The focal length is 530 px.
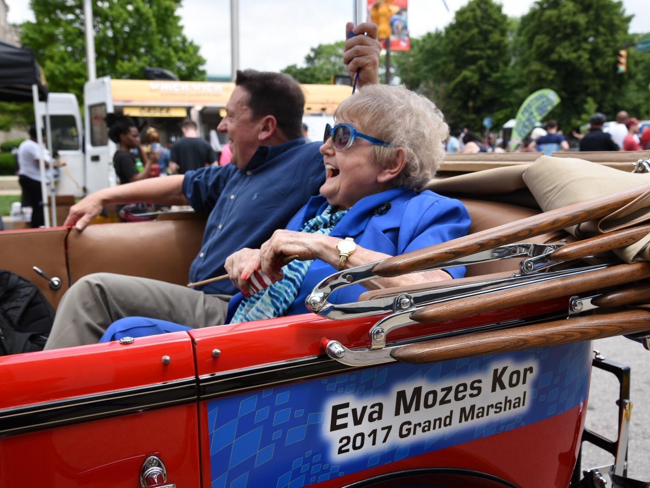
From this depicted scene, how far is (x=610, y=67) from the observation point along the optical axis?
36308 millimetres

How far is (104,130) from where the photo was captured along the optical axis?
11.7 metres

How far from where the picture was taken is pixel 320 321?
1198 millimetres

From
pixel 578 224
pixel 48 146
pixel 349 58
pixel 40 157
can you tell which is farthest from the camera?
pixel 48 146

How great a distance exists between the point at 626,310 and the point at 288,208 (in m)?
1.55

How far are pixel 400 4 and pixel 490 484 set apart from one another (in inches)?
126

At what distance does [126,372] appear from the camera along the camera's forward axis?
41.2 inches

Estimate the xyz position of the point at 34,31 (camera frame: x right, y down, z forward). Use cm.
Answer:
(-1009, -738, 1852)

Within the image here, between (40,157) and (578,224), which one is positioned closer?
(578,224)

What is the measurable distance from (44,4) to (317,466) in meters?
21.3

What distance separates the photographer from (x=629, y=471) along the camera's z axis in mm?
2616

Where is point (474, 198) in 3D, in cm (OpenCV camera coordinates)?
(62, -19, 220)

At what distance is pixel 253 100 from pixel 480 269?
1.50 metres

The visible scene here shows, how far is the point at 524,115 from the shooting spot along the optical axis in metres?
9.74

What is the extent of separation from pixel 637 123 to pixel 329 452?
11.7 meters

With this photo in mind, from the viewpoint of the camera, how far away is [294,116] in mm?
2788

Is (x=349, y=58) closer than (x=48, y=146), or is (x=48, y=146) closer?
(x=349, y=58)

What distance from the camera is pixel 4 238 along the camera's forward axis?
2.50 m

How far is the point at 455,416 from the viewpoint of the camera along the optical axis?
1.36 metres

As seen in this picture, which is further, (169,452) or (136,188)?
(136,188)

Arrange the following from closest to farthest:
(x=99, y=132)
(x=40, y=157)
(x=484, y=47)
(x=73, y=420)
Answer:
(x=73, y=420) → (x=40, y=157) → (x=99, y=132) → (x=484, y=47)

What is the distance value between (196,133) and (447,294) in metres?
8.32

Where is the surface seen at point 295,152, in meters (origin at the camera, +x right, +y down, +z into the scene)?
(-0.15, -0.46, 2.66)
